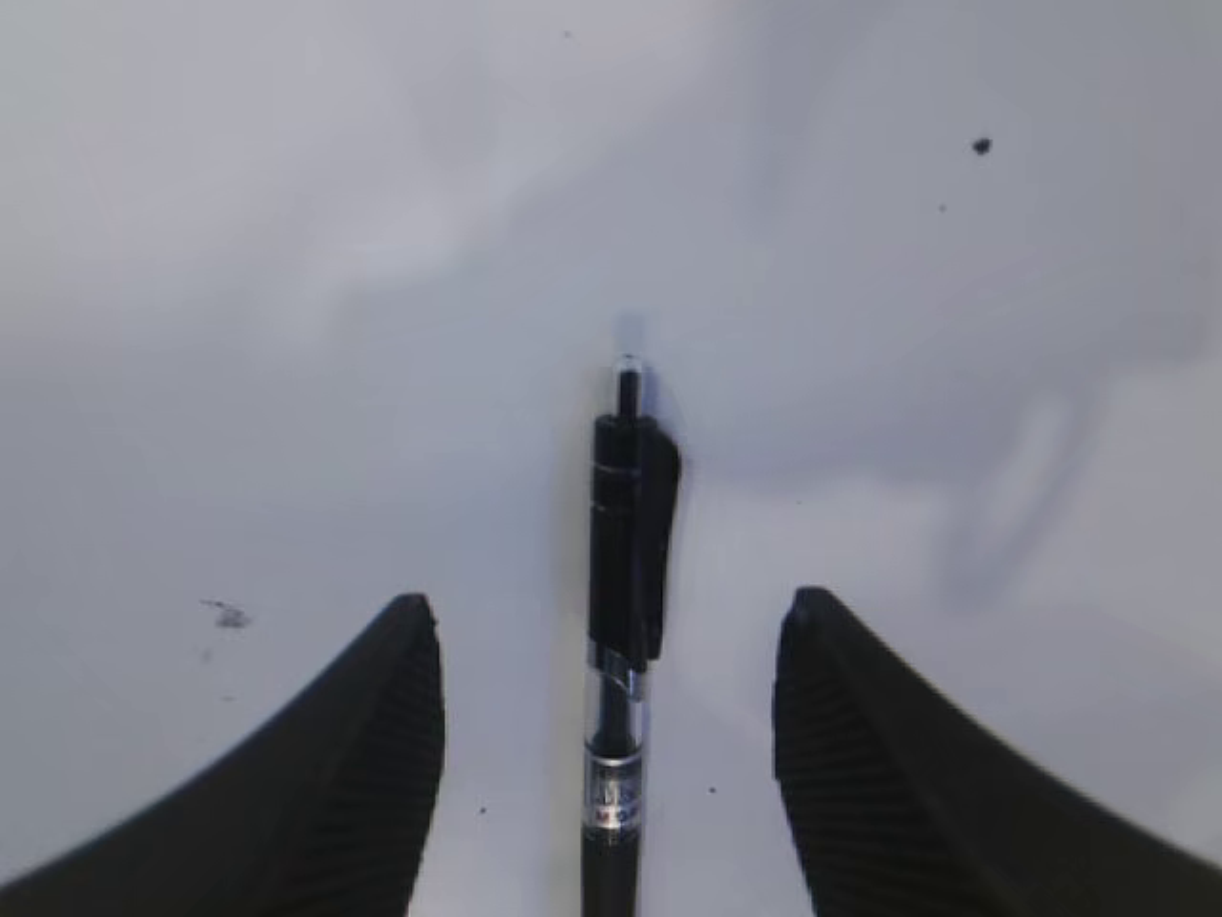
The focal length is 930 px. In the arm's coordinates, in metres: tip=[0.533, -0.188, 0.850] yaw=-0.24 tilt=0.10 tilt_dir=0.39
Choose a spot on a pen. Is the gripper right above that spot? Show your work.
Pen: at (627, 554)
Where the gripper would land: (576, 452)
Gap right in the image ~ 0.008 m
Gap up in the image ~ -0.016 m
Image right, in the arm's axes = (cos(yaw), sin(yaw)) = (cos(-0.24), sin(-0.24)) = (0.971, -0.238)
Image up, in the arm's axes = (-sin(yaw), cos(yaw)) = (0.238, 0.971)
Move = gap right * image right + gap up * image up = 0.008 * (0.971, -0.238) + (-0.016) * (0.238, 0.971) = (0.004, -0.017) m
New position = tip + move = (0.533, -0.188) + (0.004, -0.017) = (0.537, -0.205) m
Distance to move = sqrt(0.004**2 + (-0.017)**2) = 0.017 m
Lined up (within 0.02 m)? 0.017 < 0.02, so yes
